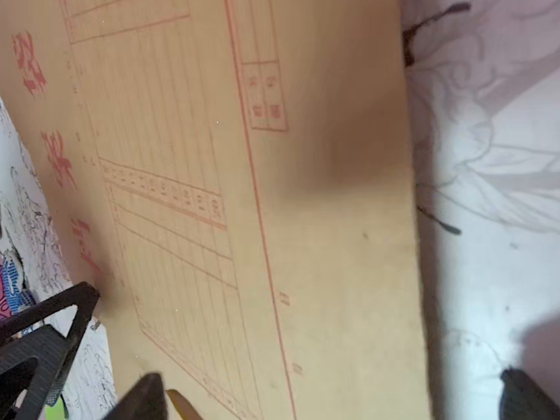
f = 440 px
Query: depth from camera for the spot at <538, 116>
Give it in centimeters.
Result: Approximately 7.7 centimeters
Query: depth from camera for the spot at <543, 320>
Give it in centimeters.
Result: Approximately 9.2 centimeters
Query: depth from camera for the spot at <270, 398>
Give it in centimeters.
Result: Approximately 18.8 centimeters
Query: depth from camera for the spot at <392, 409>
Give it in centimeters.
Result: Approximately 13.2 centimeters
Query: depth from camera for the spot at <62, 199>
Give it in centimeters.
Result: Approximately 34.7 centimeters
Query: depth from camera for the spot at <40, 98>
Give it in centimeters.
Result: Approximately 30.7 centimeters
